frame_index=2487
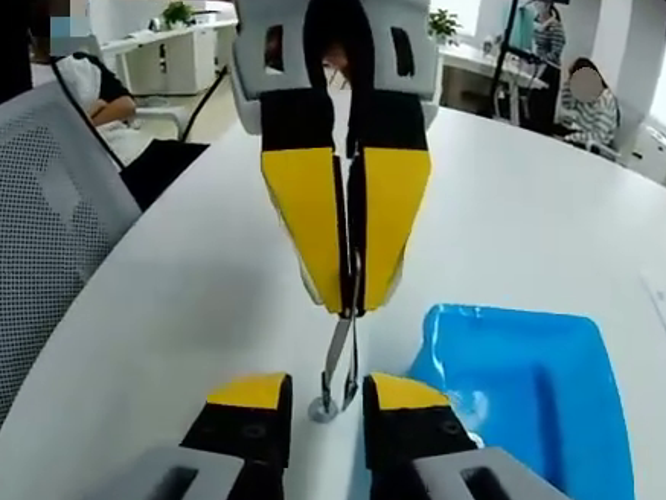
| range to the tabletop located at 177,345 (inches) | 7.1 |
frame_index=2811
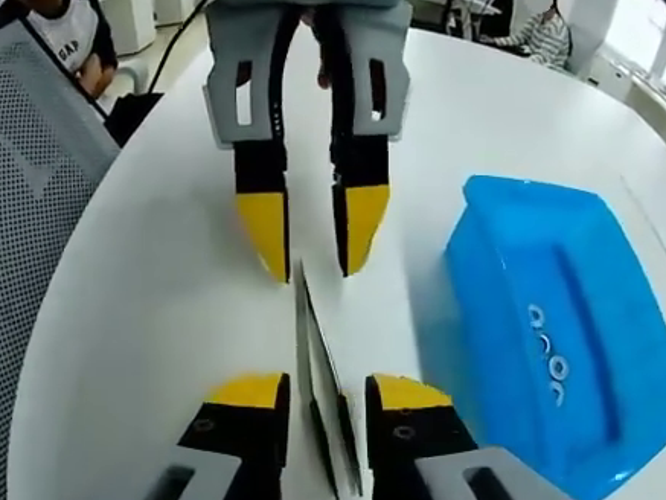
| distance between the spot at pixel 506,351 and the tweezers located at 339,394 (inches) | 3.0 |
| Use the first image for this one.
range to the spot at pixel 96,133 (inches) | 8.9 |
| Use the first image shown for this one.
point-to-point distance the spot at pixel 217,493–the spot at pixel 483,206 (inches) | 14.0 |
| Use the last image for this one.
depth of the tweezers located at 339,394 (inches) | 5.3 |
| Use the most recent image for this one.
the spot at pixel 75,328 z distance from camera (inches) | 5.2 |
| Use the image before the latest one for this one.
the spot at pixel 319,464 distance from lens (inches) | 5.5 |
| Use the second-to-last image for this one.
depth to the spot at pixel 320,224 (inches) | 3.4 |
